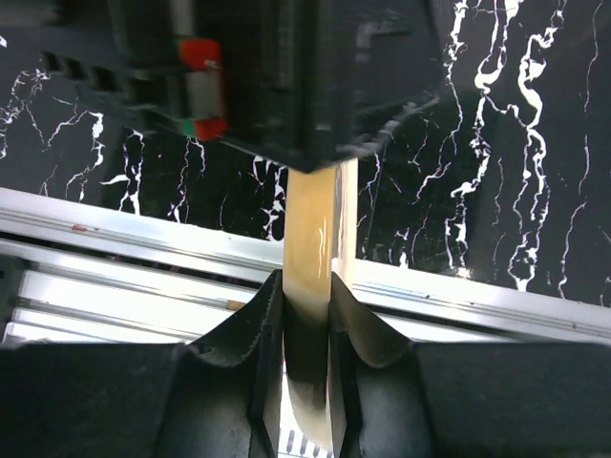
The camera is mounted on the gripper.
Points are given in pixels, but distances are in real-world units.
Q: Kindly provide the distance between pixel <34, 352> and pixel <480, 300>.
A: I'd say 33.3 centimeters.
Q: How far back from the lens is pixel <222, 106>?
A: It's about 8.1 centimeters away.
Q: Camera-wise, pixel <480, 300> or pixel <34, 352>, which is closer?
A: Pixel <34, 352> is nearer.
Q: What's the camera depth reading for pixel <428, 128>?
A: It's roughly 32.5 centimeters from the lens.
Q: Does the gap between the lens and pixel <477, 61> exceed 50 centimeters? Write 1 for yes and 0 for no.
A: 0
